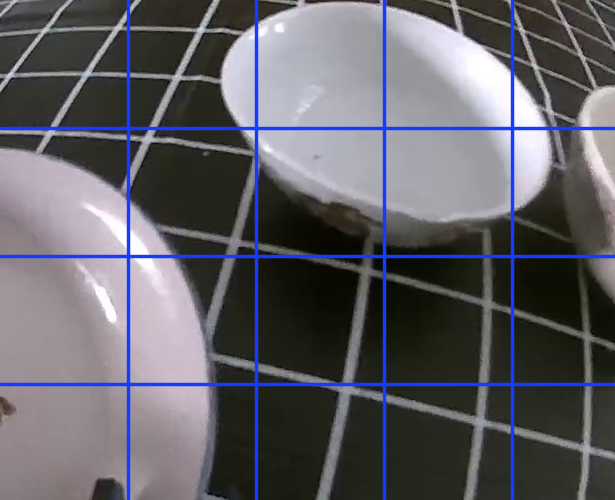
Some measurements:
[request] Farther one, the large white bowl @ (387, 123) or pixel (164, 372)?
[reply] the large white bowl @ (387, 123)
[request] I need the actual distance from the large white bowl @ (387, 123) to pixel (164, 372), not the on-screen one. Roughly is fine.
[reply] 133 mm
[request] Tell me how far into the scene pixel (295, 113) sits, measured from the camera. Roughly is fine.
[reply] 182 mm
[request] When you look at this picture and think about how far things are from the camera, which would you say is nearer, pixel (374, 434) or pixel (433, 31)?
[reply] pixel (374, 434)
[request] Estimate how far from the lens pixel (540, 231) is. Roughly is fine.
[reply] 204 mm
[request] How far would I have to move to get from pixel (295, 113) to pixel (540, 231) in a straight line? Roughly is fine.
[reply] 114 mm
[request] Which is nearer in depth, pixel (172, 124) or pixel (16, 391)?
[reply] pixel (16, 391)
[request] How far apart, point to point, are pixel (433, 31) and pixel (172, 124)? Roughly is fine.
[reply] 118 mm
